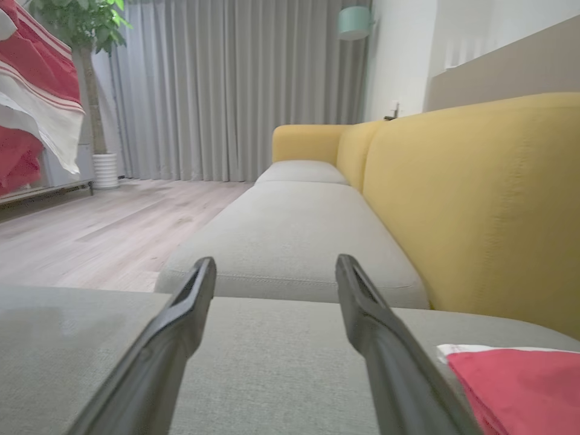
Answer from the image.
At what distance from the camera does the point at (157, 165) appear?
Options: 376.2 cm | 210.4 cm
376.2 cm
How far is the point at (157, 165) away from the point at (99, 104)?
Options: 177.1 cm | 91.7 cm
91.7 cm
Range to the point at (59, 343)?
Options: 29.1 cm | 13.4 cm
29.1 cm
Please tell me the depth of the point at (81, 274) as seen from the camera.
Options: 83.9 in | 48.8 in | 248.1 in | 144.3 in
48.8 in
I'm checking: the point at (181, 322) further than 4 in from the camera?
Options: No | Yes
No
